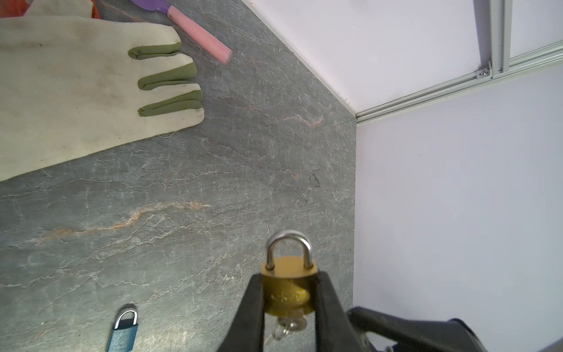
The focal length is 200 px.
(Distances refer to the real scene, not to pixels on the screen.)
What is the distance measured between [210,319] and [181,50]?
15.66 inches

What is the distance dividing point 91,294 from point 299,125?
454 millimetres

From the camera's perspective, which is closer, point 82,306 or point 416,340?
point 416,340

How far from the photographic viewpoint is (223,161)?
0.349 meters

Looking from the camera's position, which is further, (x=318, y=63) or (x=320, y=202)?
(x=318, y=63)

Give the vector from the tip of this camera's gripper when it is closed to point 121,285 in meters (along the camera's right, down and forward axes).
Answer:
(-0.197, 0.076, 0.144)

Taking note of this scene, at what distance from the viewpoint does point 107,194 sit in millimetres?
238

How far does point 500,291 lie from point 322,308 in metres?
0.651

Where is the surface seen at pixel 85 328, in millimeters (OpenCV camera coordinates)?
(-216, 157, 213)

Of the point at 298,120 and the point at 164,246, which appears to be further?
the point at 298,120

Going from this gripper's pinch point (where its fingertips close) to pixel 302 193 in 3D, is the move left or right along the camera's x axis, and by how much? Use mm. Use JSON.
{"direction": "right", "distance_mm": 44}

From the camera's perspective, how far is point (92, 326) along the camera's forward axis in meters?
0.217

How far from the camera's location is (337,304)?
0.072 m

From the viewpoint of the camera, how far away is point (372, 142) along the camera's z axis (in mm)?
728

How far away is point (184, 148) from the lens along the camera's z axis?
1.001 ft

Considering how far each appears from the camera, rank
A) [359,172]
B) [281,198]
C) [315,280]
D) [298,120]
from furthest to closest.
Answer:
[359,172], [298,120], [281,198], [315,280]

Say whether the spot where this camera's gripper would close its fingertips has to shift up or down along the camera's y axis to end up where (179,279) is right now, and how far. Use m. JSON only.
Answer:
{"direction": "down", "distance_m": 0.090}

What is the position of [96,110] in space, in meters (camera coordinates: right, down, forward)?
(-0.222, -0.069, 0.233)

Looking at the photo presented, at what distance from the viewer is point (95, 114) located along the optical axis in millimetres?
231

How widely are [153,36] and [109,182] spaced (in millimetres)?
193

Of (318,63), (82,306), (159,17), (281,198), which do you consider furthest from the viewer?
(318,63)

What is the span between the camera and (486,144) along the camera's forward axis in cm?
53.3

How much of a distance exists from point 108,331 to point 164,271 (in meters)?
0.072

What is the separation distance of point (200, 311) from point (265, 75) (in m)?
0.433

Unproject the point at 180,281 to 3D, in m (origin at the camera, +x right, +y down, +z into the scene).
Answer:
(-0.150, 0.144, 0.282)

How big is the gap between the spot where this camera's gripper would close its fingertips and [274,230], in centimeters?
32.6

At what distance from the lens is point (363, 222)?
2.195 feet
